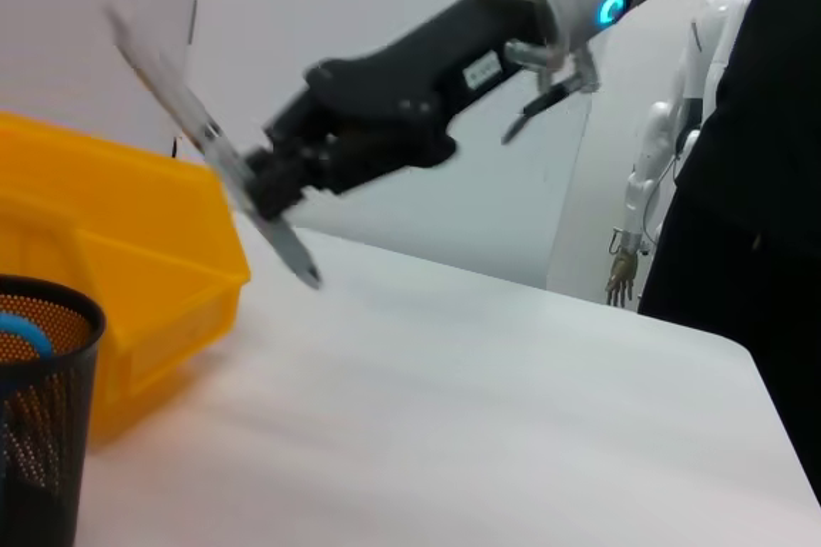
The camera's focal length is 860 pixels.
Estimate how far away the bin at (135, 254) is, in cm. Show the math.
Physical size ≈ 17.8 cm
Edge pixels: (55, 125), (190, 378)
Apparent size = √((190 − 55)² + (378 − 125)²) = 287 px
Depth = focal length × physical size ÷ apparent size = 860 × 17.8 ÷ 287 = 53.3 cm
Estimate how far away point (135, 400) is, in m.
0.487
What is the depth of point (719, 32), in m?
1.915
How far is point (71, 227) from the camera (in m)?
0.411
